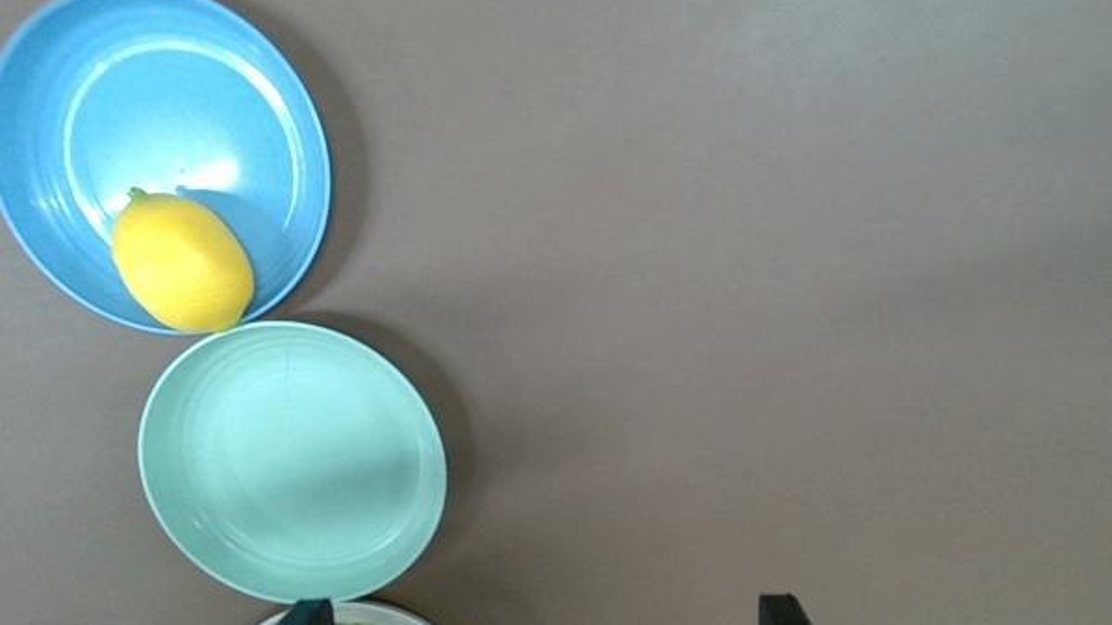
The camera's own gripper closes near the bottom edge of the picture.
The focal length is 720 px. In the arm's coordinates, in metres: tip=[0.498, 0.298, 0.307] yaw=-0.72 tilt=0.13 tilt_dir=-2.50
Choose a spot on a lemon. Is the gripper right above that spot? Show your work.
Lemon: pixel (184, 262)
Spot straight below the gripper: (589, 321)
Offset right in the image ≈ -0.222 m
Offset up in the image ≈ 0.047 m
Image right, in the arm's axes = (cos(yaw), sin(yaw)) = (cos(-0.72), sin(-0.72)) = (0.752, -0.659)
Image up, in the arm's axes = (-sin(yaw), cos(yaw)) = (0.659, 0.752)
Move = offset right × image right + offset up × image up = -0.222 × (0.752, -0.659) + 0.047 × (0.659, 0.752) = (-0.136, 0.182) m
Target = tip + move = (0.498, 0.298) + (-0.136, 0.182) = (0.362, 0.480) m
Distance to move = √((-0.136)² + 0.182²) = 0.227 m
Lined up (within 0.02 m)? 0.227 ≥ 0.02, so no
